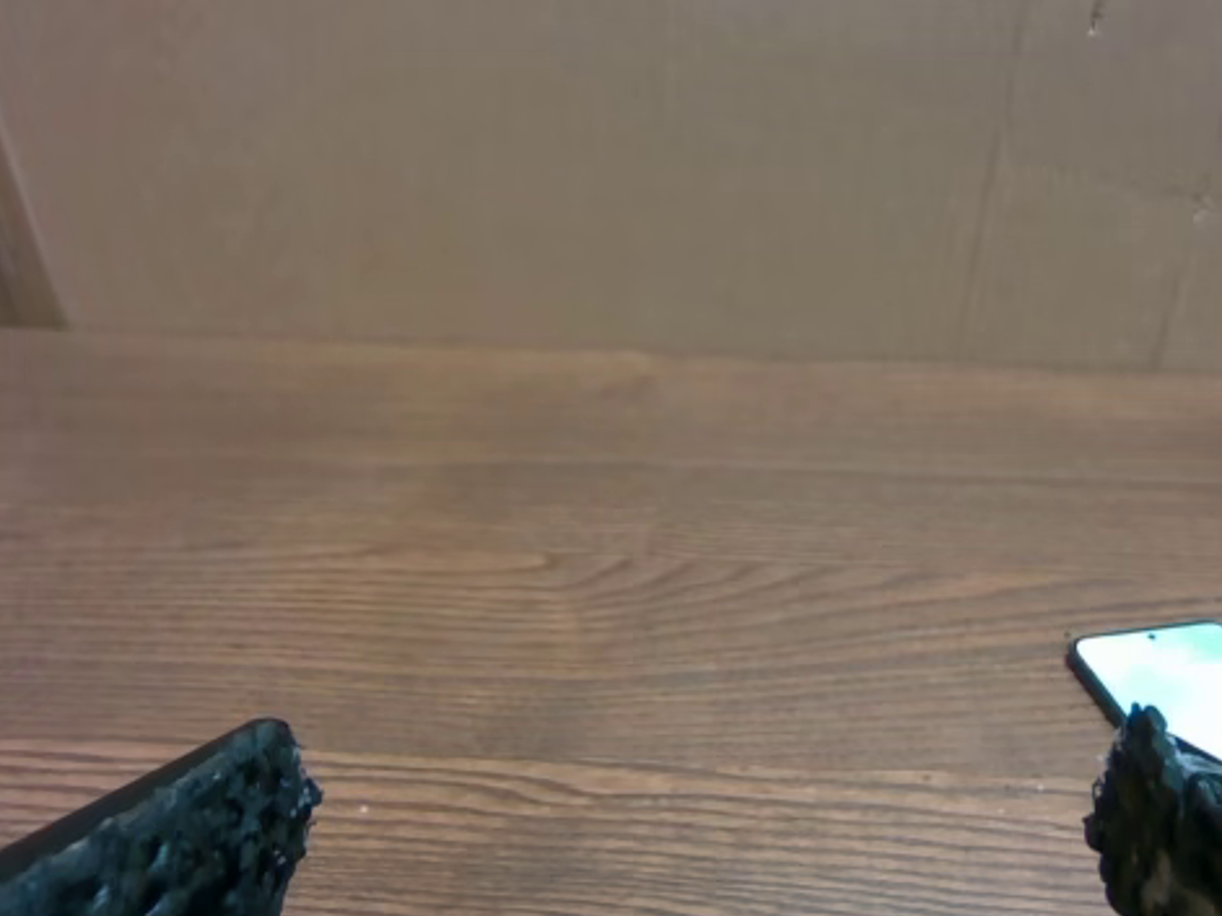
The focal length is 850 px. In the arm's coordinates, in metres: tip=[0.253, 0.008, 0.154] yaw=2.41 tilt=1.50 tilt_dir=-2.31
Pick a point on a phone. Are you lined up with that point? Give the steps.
Phone: pixel (1192, 670)
Going straight down, the gripper lands: below the picture
Offset right in the picture ≈ 0.196 m
Offset up in the picture ≈ 0.181 m
Picture right, in the arm's axes = (cos(yaw), sin(yaw)) = (cos(2.41), sin(2.41)) = (-0.744, 0.668)
Picture up, in the arm's axes = (-sin(yaw), cos(yaw)) = (-0.668, -0.744)
Move = offset right · picture right + offset up · picture up = 0.196 · (-0.744, 0.668) + 0.181 · (-0.668, -0.744) = (-0.267, -0.004) m
Target = tip + move = (0.253, 0.008) + (-0.267, -0.004) = (-0.014, 0.004) m
Length of the move = √((-0.267)² + (-0.004)²) = 0.267 m
Lined up (within 0.02 m)? 0.267 ≥ 0.02, so no
